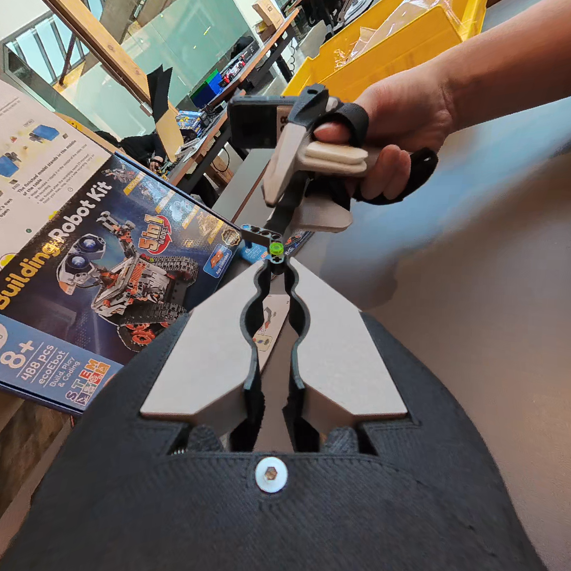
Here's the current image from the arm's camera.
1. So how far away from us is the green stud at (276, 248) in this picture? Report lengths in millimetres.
152 millimetres
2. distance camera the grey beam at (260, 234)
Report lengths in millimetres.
160 millimetres
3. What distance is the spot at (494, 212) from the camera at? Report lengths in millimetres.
233 millimetres
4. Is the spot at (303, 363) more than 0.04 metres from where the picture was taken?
Yes
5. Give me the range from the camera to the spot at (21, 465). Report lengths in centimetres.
235.6 centimetres
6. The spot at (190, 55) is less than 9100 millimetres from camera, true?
Yes
